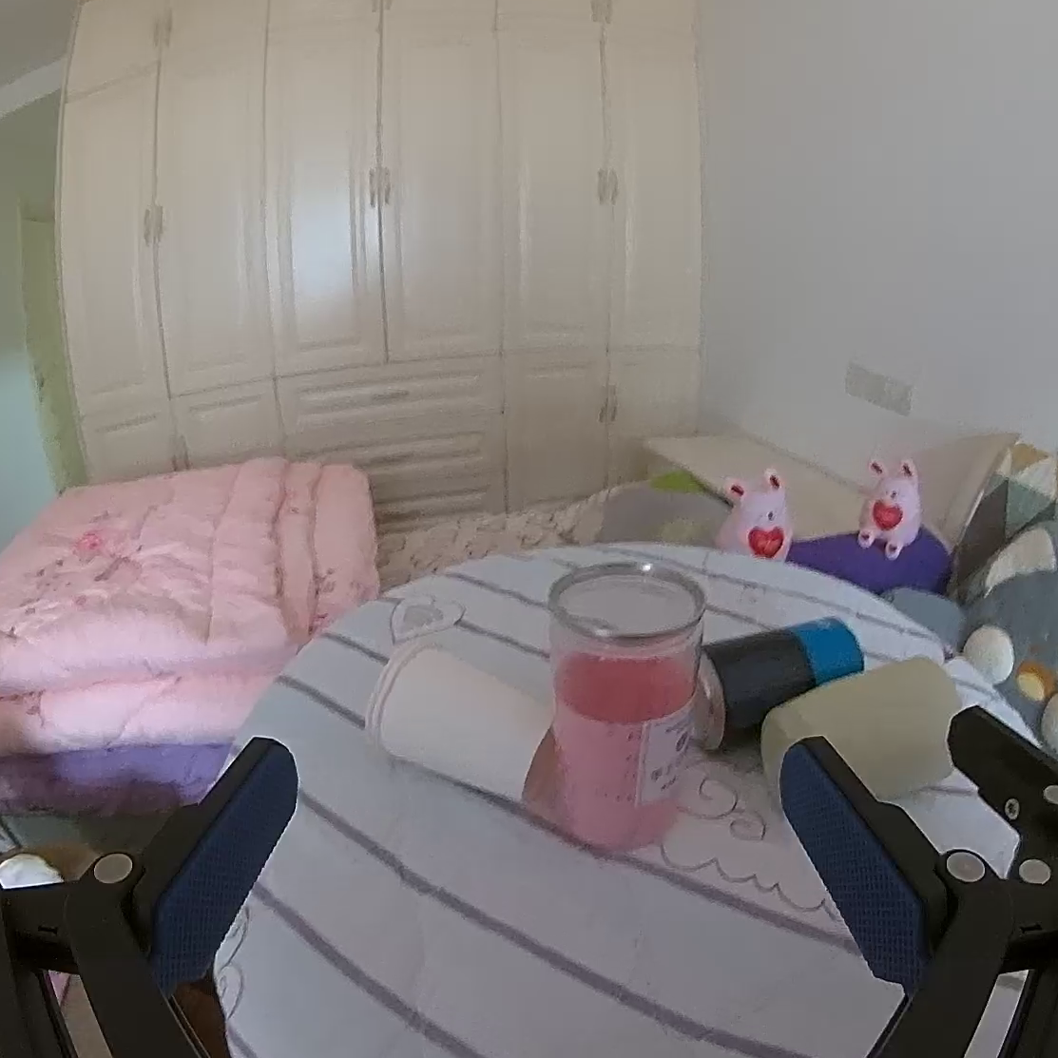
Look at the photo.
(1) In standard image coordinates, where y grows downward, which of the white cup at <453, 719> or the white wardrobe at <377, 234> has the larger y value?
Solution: The white cup
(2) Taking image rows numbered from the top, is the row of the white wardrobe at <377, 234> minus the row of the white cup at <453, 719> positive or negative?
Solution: Negative
